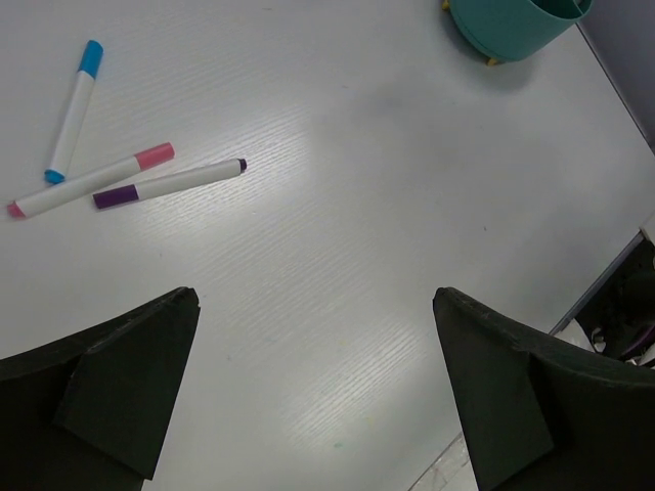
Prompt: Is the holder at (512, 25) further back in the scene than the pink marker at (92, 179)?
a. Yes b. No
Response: a

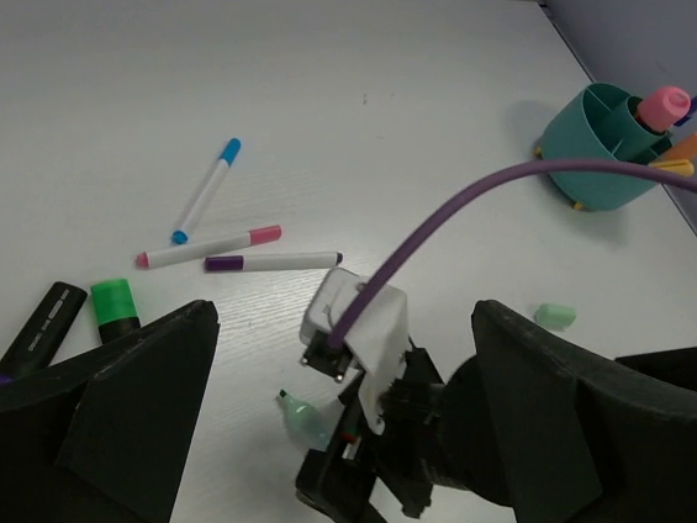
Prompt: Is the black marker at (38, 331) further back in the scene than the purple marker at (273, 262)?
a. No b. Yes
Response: a

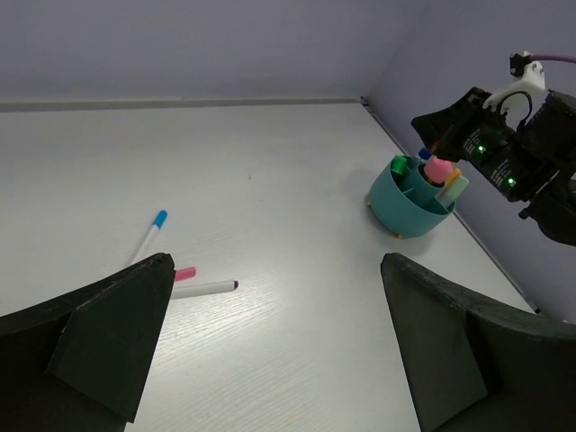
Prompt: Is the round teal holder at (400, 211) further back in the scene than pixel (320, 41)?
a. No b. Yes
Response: a

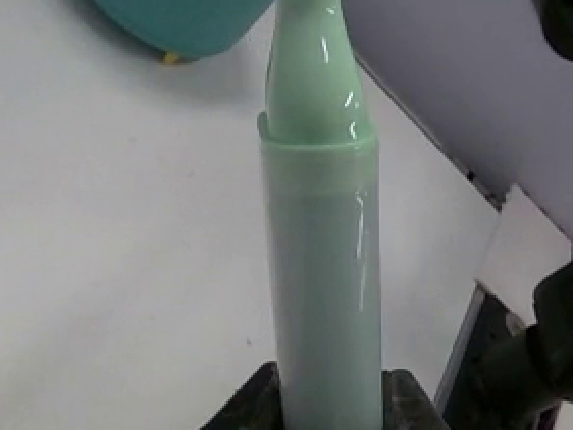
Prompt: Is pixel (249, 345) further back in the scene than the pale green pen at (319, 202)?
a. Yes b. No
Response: a

